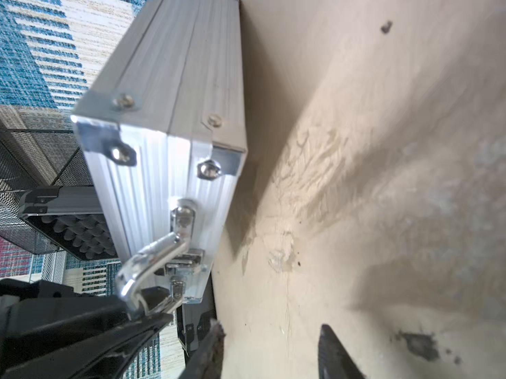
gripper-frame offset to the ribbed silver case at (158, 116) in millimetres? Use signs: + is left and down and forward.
(47, -75, 38)

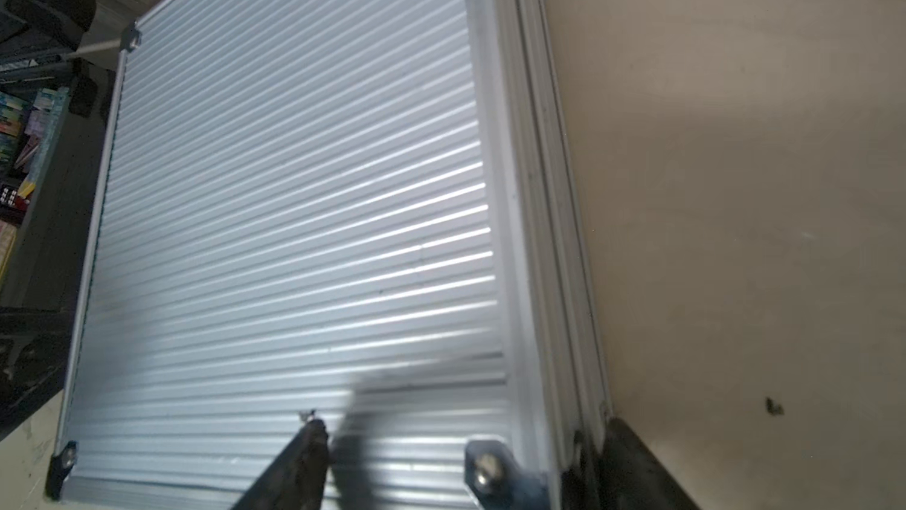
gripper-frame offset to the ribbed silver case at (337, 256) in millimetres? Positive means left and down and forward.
(37, -29, 34)

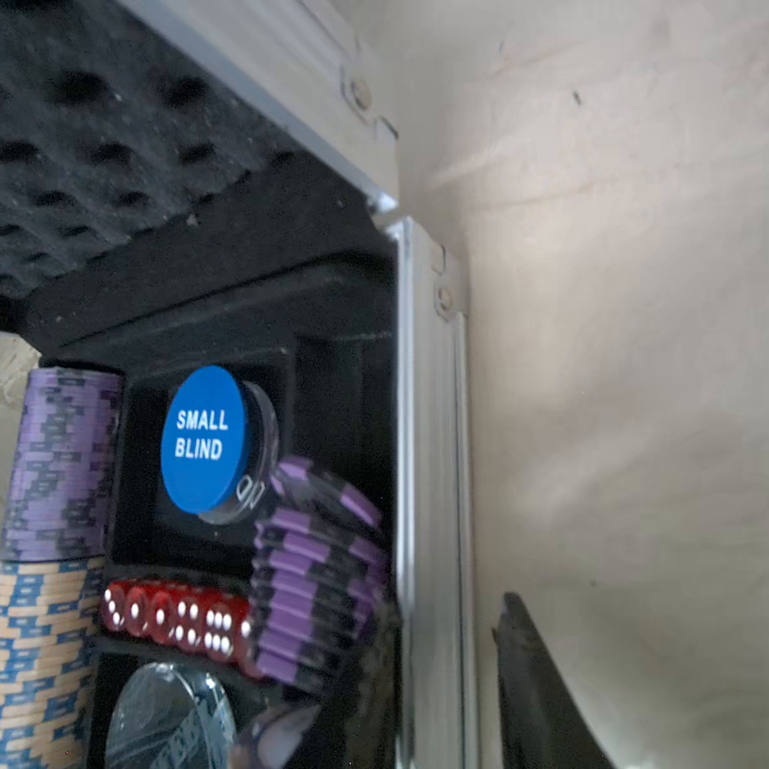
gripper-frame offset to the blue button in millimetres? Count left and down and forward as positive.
(85, -2, 64)

